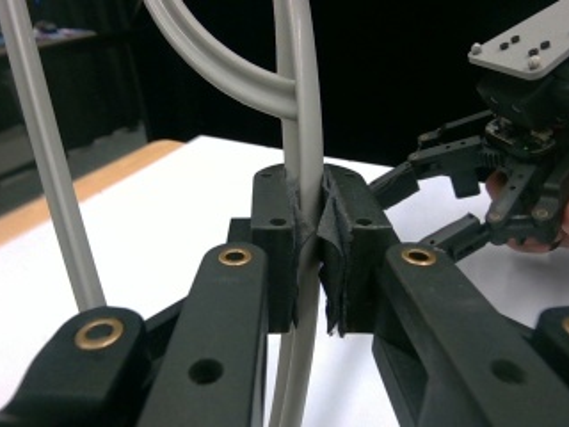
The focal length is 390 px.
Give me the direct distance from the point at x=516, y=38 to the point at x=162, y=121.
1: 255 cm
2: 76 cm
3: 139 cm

3

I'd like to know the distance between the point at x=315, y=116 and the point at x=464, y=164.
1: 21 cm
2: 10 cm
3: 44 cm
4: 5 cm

1

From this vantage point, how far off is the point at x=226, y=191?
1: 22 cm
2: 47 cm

2

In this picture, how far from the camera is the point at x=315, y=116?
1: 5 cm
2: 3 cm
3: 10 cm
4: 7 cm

3

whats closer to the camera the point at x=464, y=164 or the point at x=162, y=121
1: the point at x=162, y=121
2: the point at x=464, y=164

2

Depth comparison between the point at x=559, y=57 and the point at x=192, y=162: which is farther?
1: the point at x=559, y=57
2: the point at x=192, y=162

2

